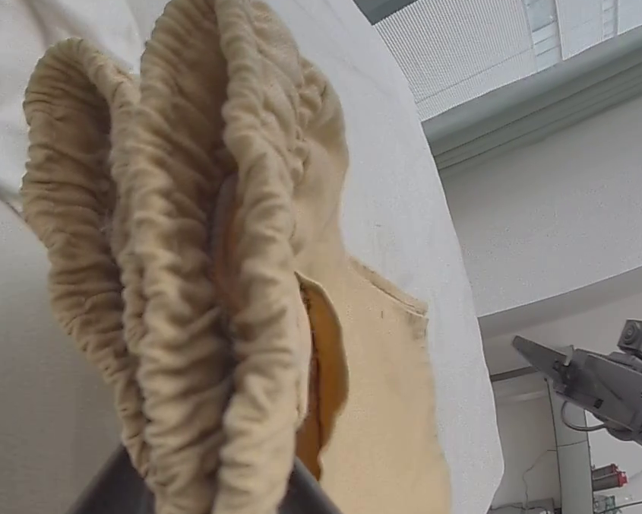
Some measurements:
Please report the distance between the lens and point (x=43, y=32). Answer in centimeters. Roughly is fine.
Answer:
~11 centimeters
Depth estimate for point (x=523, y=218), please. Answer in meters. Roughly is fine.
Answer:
~1.97 meters
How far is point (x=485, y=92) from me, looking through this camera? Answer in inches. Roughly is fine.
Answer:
~71 inches
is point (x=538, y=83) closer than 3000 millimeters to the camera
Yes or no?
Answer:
yes
